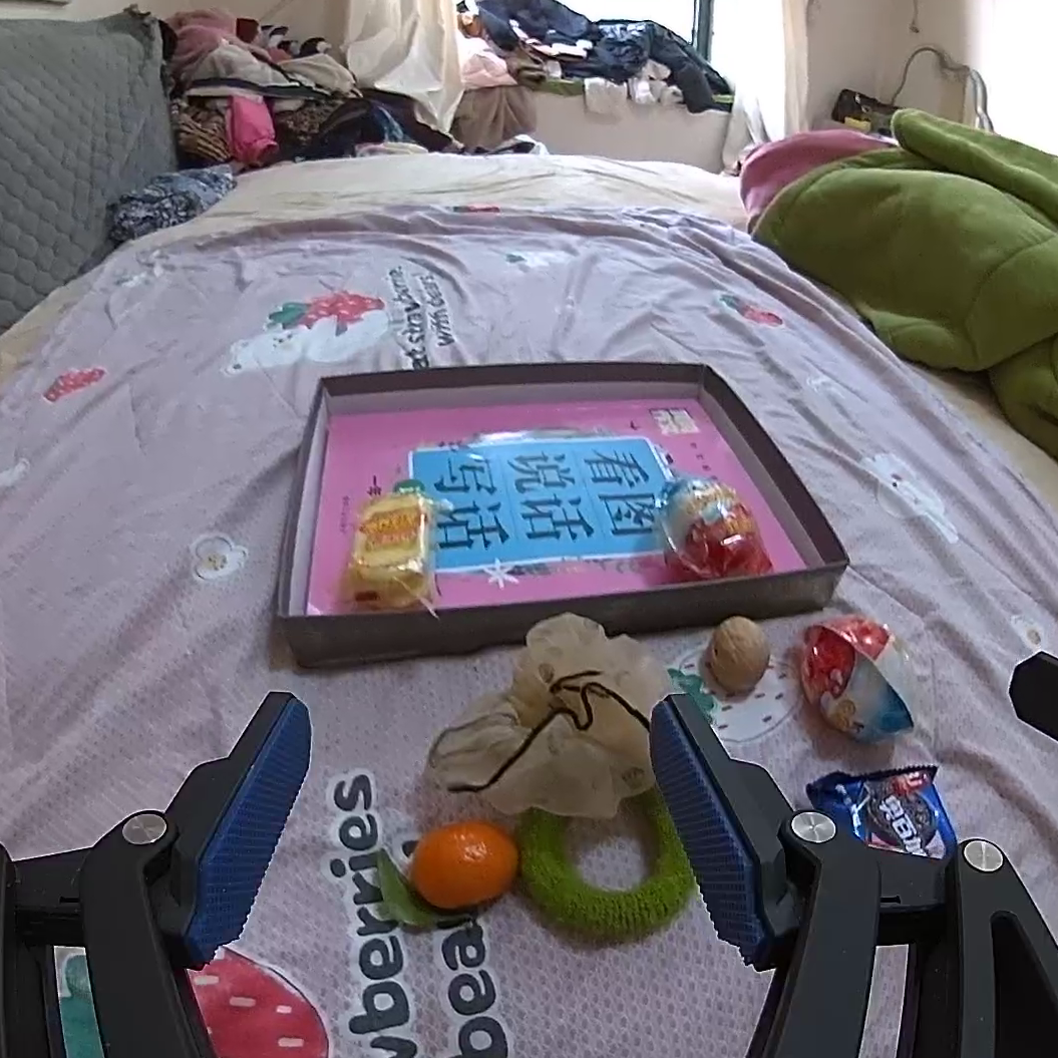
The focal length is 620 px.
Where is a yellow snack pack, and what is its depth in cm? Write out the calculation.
Pixel: (392, 548)
Edges: (352, 546), (432, 546)
Apparent span = 432 - 352 = 80 px
Actual span ≈ 4.1 cm
Depth = focal length * actual span / apparent span = 620 * 4.1 / 80 = 31.8 cm
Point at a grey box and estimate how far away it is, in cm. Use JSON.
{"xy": [386, 634], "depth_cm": 28.4}
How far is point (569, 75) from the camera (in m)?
2.190
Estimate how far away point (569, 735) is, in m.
0.200
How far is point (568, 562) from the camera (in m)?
0.340
